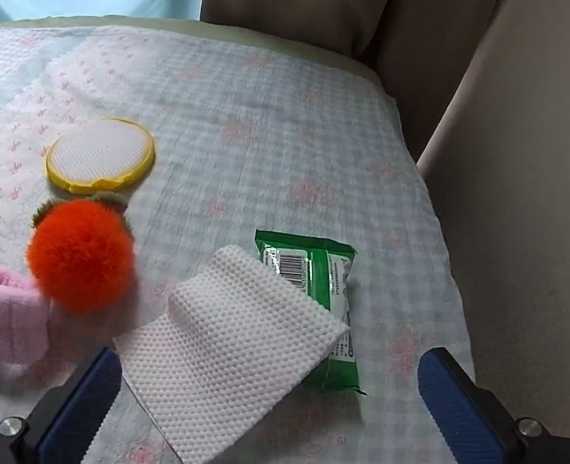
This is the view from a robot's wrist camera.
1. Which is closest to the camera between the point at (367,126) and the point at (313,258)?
The point at (313,258).
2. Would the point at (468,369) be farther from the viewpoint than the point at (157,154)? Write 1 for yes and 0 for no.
0
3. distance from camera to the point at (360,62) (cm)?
68.5 cm.
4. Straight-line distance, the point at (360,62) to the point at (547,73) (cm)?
40.8 cm.
